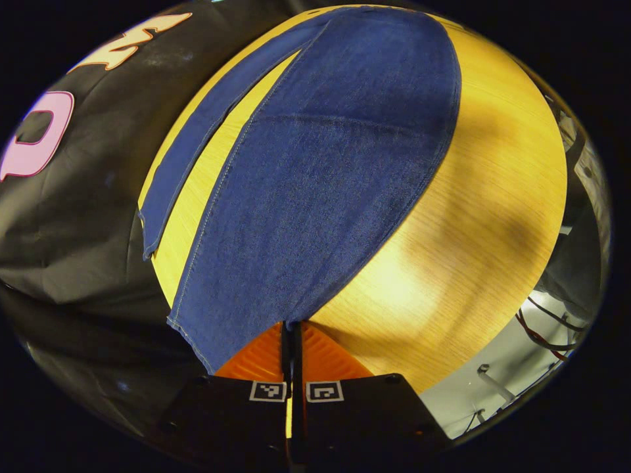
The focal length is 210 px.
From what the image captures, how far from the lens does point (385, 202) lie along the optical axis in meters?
0.118

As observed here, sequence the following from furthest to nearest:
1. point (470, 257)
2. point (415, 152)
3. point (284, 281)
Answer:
point (284, 281)
point (415, 152)
point (470, 257)

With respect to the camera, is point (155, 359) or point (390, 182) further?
point (155, 359)

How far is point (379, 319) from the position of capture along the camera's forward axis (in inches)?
4.35

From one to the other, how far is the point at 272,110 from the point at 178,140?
1.027 ft

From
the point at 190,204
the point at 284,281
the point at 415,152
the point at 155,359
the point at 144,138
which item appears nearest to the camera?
the point at 415,152

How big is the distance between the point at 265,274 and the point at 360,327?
8.3 centimetres

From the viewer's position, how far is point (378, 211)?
0.393 ft

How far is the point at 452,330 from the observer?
0.087 metres

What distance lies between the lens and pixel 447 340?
0.284 feet

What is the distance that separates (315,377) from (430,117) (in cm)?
17.9

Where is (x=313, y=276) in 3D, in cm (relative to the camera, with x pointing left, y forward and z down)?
(0.1, 13.6, 3.0)

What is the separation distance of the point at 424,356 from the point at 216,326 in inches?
7.35

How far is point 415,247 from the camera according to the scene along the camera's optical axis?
0.352 ft

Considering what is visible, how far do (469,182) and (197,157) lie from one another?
339mm

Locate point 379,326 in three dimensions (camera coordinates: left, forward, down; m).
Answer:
(-0.039, 0.110, 0.059)

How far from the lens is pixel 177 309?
0.221 m

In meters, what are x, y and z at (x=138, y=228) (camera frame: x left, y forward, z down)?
(0.604, 0.534, -0.037)

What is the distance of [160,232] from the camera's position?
0.297 meters

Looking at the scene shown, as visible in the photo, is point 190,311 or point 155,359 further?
point 155,359

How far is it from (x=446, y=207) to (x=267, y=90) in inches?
10.48

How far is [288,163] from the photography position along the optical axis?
0.161 m

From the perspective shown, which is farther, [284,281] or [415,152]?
[284,281]
